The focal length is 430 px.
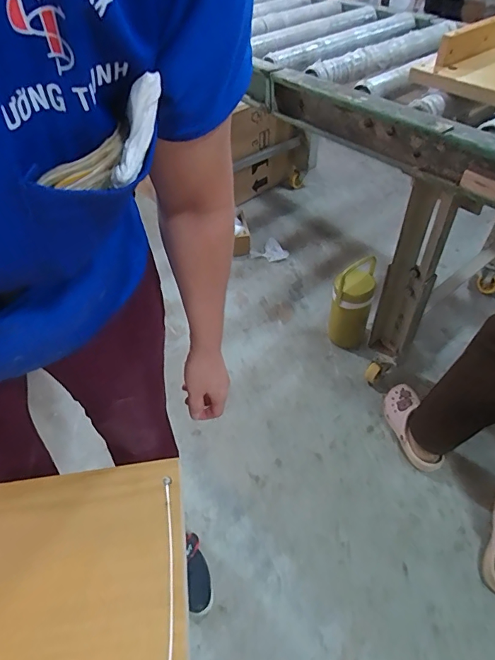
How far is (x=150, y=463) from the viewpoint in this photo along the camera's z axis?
45.3 centimetres

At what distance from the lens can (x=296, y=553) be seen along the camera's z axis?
0.98 meters

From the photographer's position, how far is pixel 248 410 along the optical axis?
1.24 metres

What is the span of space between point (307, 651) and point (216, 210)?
2.933 ft

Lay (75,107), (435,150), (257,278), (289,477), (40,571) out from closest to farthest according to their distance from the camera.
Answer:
1. (75,107)
2. (40,571)
3. (435,150)
4. (289,477)
5. (257,278)

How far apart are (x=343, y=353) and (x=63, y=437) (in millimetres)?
871

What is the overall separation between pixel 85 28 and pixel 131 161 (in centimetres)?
5.8

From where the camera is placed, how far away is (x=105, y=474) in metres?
0.45

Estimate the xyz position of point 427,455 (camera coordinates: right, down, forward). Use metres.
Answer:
(0.452, 0.315, 1.073)

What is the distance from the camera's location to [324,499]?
107.3 centimetres

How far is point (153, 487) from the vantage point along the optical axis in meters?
0.43

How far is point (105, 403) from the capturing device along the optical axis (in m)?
0.59

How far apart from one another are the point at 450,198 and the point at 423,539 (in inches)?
30.03

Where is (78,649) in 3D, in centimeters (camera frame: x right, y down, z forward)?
(-13.5, 25.7, 34.3)

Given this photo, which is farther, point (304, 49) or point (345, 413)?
point (345, 413)

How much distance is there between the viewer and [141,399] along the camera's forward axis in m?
0.59

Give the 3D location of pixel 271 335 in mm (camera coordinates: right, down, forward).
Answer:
(78, 18, 1415)

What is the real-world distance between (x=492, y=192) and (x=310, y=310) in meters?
0.76

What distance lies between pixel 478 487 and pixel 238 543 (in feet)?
2.00

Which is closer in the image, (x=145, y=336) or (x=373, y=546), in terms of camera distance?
(x=145, y=336)

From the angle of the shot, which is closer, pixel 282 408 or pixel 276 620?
pixel 276 620

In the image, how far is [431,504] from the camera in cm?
104.1

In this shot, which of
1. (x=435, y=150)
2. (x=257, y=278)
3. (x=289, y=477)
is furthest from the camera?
(x=257, y=278)
